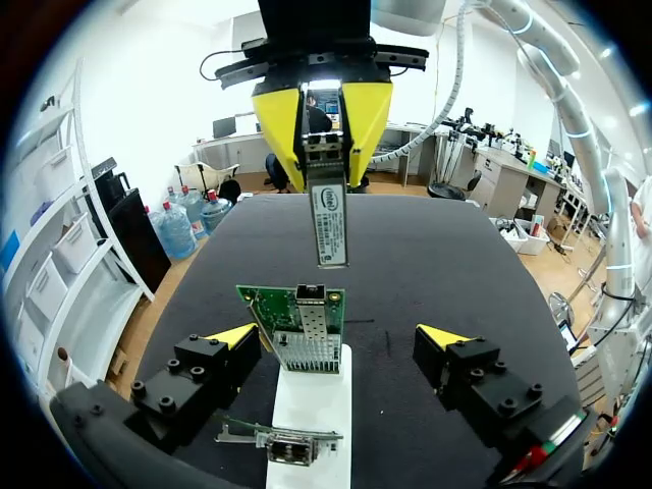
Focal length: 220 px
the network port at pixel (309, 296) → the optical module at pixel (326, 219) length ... 4.2 centimetres
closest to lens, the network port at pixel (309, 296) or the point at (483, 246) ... The network port at pixel (309, 296)
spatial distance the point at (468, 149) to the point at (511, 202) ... 68.9 centimetres
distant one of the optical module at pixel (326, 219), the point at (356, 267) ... The point at (356, 267)
